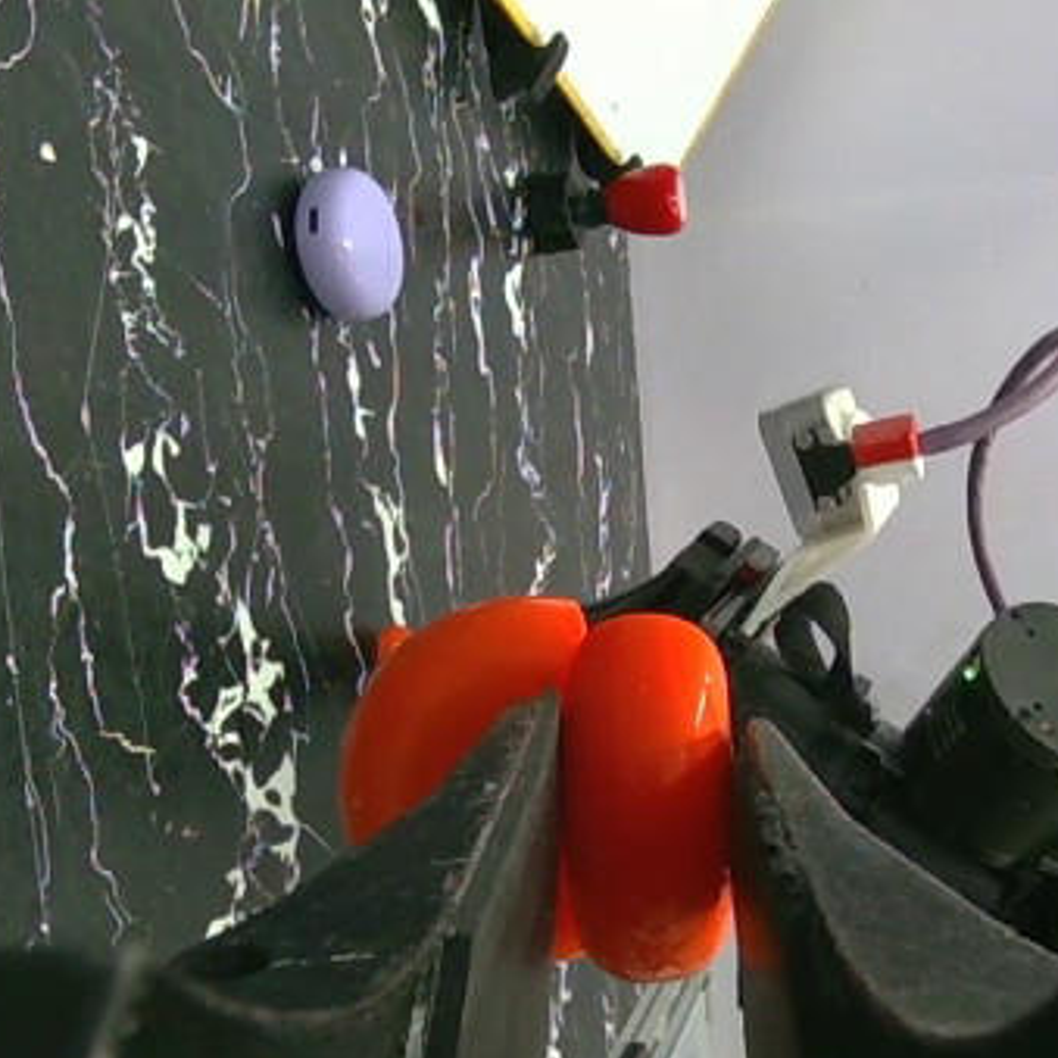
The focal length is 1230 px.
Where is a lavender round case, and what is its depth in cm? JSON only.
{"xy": [351, 241], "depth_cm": 38.7}
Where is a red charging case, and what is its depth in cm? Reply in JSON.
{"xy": [594, 763], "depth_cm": 13.6}
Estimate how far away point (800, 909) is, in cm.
8.6
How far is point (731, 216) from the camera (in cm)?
83.6
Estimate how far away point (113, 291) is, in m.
0.30
